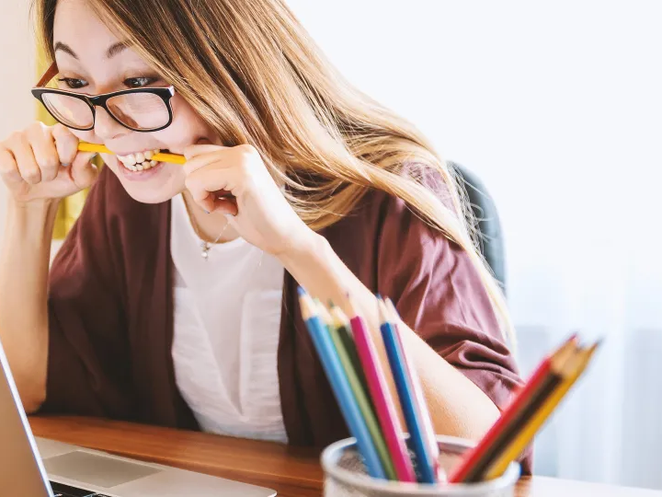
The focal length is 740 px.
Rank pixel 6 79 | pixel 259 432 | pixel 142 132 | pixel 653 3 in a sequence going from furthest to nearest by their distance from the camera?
pixel 6 79
pixel 653 3
pixel 259 432
pixel 142 132

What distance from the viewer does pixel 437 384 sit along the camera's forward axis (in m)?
0.74

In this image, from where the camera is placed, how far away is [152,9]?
2.87ft

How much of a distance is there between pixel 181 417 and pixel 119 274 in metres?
0.26

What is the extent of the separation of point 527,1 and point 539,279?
63 centimetres

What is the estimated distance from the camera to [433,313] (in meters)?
0.90

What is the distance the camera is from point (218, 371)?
3.69 feet

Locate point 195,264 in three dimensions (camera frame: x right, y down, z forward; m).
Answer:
(-0.21, 0.03, 1.16)

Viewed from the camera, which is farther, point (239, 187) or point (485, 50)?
point (485, 50)

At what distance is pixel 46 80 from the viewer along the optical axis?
1.02m

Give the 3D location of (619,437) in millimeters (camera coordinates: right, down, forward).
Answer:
(635, 417, 1669)

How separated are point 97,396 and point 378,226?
20.5 inches

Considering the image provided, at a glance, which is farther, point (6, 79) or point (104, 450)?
point (6, 79)

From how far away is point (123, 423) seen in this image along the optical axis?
96cm

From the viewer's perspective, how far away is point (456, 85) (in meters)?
1.78

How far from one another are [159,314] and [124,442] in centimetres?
32

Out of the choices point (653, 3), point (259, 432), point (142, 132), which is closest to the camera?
point (142, 132)

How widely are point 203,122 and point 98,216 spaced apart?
1.32 ft

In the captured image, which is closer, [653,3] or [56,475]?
[56,475]

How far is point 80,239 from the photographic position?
124 cm

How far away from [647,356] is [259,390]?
3.13 ft

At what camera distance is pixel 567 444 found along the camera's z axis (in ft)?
5.64

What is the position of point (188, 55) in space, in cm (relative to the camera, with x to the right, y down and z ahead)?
(-17, -23, 89)
